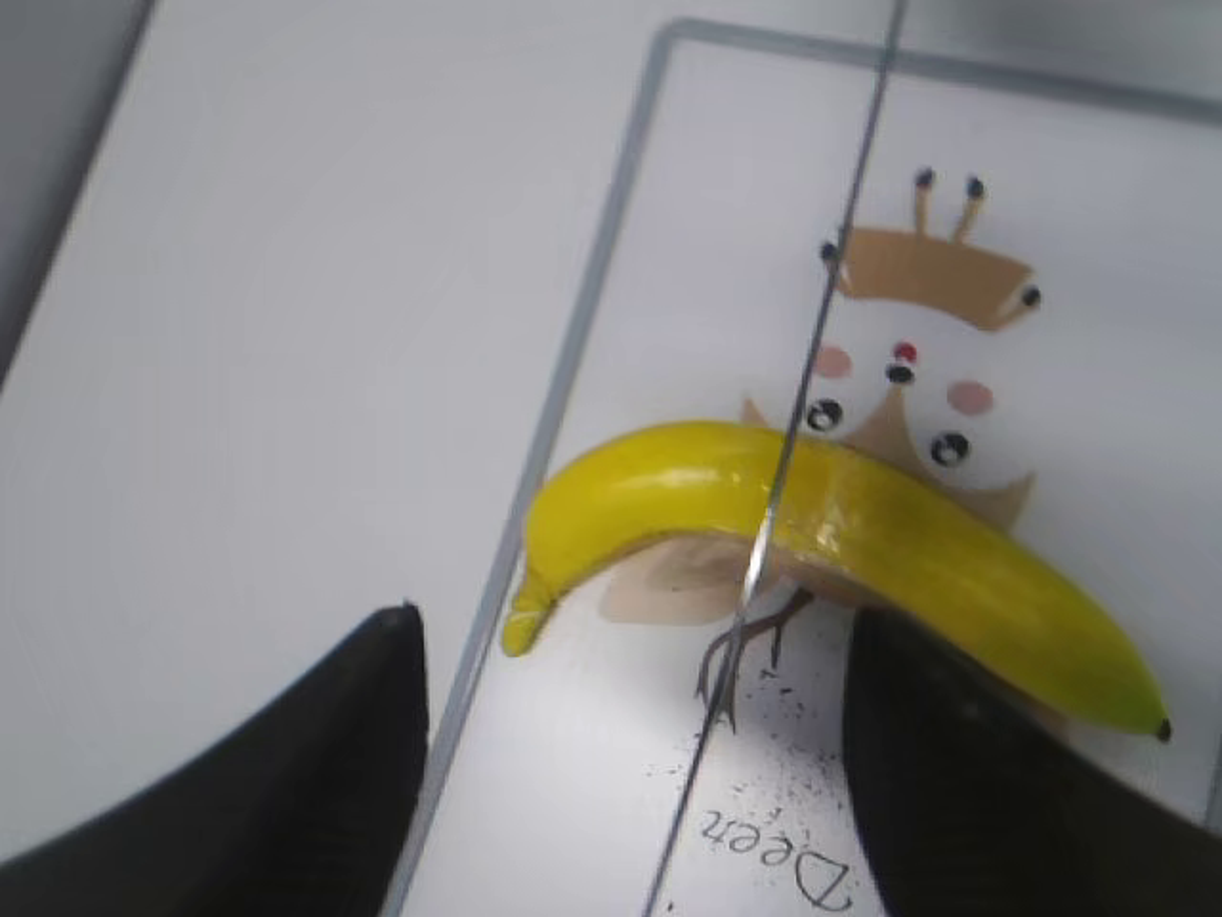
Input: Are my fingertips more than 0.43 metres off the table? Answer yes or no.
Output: No.
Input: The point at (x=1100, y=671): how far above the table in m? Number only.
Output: 0.033
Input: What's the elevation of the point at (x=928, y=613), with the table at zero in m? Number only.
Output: 0.031
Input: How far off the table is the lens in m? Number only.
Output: 0.301
